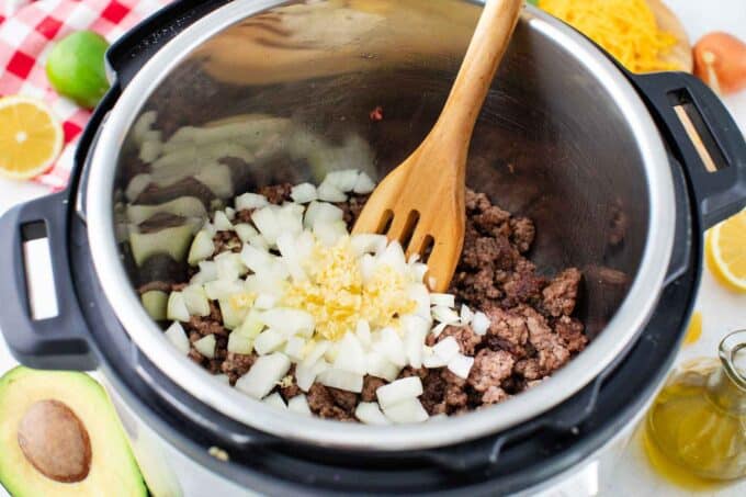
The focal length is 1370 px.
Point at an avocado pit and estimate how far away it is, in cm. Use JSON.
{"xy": [55, 441], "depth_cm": 64.0}
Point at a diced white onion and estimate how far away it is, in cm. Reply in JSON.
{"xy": [263, 375], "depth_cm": 62.4}
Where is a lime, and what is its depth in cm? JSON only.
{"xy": [79, 67], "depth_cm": 77.3}
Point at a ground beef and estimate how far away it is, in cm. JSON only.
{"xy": [475, 285], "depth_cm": 68.0}
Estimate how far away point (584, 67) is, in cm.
60.6
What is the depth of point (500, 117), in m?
0.683
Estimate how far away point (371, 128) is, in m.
0.716
